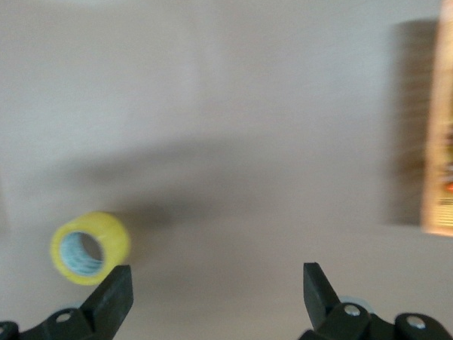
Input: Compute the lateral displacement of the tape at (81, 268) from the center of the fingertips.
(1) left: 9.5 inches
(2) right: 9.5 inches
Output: (1) left: 9.5 inches
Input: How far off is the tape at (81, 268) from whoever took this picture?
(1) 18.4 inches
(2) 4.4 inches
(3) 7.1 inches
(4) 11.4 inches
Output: (1) 18.4 inches
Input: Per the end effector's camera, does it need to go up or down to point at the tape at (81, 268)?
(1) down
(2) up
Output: (1) down
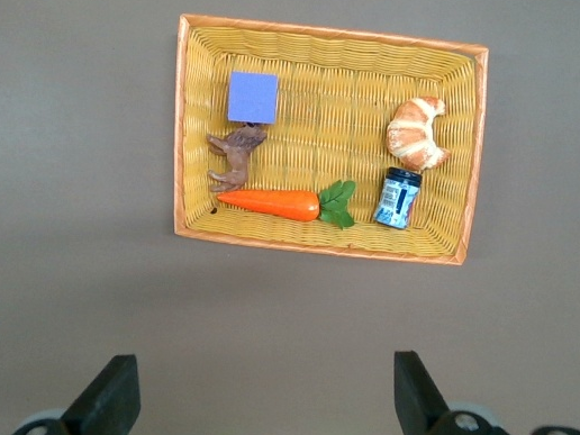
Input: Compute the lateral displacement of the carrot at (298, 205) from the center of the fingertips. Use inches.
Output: right: 0.7 inches
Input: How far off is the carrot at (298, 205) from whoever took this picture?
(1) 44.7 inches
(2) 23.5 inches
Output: (2) 23.5 inches
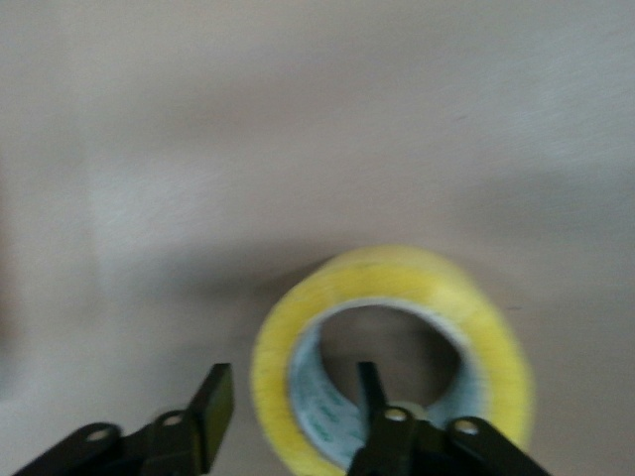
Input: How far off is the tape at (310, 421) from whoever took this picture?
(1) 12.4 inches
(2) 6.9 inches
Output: (2) 6.9 inches
